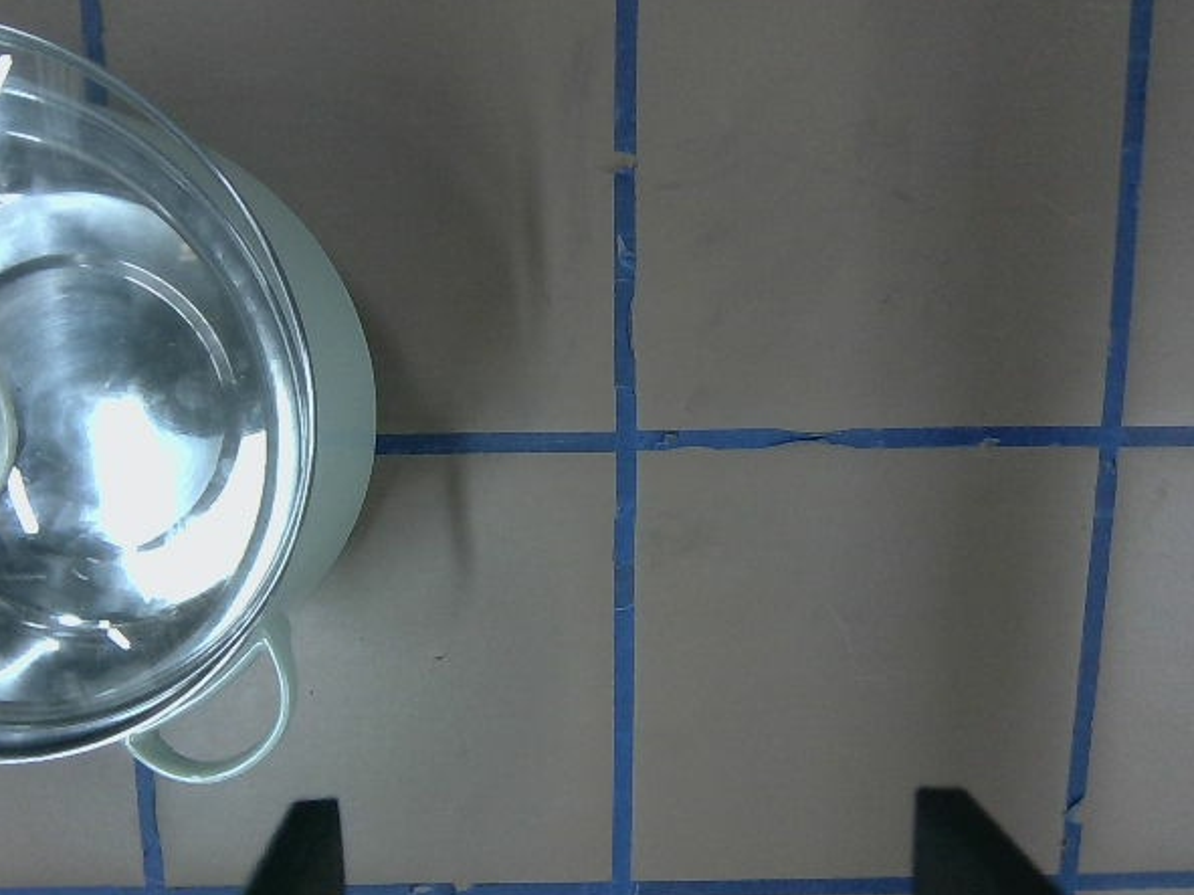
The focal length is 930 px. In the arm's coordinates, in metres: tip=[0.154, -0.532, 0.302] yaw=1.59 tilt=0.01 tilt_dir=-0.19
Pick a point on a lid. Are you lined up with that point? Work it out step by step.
Lid: at (73, 233)
Spot straight below the gripper: (579, 531)
Offset right in the picture ≈ -0.205 m
Offset up in the picture ≈ 0.137 m
Picture right, in the arm's axes = (cos(yaw), sin(yaw)) = (cos(1.59), sin(1.59)) = (-0.019, 1.000)
Picture up, in the arm's axes = (-sin(yaw), cos(yaw)) = (-1.000, -0.019)
Move = offset right × picture right + offset up × picture up = -0.205 × (-0.019, 1.000) + 0.137 × (-1.000, -0.019) = (-0.133, -0.208) m
Target = tip + move = (0.154, -0.532) + (-0.133, -0.208) = (0.021, -0.740) m
Length of the move = √((-0.133)² + (-0.208)²) = 0.247 m
Lined up (within 0.02 m)? 0.247 ≥ 0.02, so no
